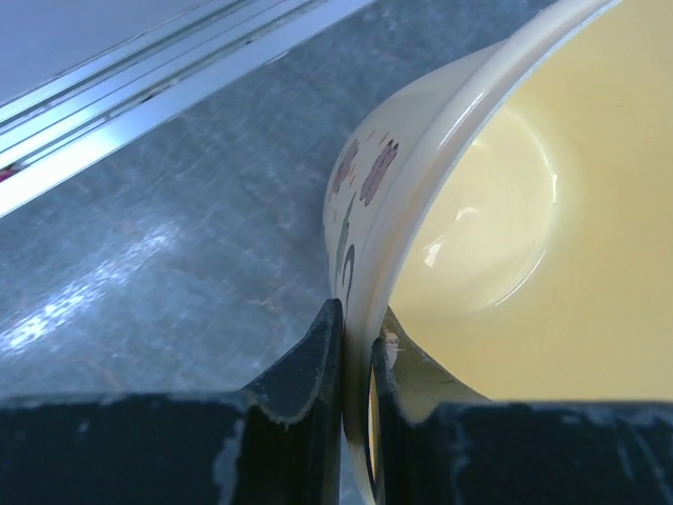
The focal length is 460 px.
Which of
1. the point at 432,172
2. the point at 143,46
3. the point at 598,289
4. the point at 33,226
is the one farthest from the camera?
the point at 143,46

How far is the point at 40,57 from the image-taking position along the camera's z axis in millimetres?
345

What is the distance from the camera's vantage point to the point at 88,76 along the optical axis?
35.7 cm

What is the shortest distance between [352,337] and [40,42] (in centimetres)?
36.4

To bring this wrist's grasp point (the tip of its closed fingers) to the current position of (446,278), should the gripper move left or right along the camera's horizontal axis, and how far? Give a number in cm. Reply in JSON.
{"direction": "right", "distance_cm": 4.9}

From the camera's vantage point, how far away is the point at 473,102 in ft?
0.295

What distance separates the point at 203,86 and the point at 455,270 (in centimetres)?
27.2

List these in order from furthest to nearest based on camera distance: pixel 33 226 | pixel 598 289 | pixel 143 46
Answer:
pixel 143 46
pixel 33 226
pixel 598 289

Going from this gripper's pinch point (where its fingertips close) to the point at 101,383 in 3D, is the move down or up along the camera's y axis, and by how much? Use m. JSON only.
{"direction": "down", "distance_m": 0.080}

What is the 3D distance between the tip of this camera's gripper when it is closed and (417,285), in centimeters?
8.7

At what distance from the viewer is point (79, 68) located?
35.6 centimetres

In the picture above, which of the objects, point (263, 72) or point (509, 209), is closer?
point (509, 209)

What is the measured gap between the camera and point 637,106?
0.593 feet

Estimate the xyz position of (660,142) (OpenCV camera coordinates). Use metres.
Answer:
(0.139, -0.047, 0.184)

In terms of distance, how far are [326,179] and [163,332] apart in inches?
7.30

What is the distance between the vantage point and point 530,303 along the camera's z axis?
22.4 centimetres

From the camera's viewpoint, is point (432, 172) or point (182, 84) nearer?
point (432, 172)

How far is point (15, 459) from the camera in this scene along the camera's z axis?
0.032 meters

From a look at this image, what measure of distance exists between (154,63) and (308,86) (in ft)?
0.414

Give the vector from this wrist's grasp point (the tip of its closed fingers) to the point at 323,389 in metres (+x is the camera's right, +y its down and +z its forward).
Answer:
(-0.009, 0.005, -0.071)

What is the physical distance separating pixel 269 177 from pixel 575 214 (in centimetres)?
25.2

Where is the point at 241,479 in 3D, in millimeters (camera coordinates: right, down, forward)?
(-6, 15, 31)

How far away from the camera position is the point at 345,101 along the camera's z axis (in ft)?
1.360

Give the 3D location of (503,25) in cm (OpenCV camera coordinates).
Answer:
(17.7, -24.0, 46.8)

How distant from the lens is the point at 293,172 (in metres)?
0.400

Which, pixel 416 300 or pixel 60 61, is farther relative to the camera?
pixel 60 61

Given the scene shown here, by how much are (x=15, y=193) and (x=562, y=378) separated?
1.241 feet
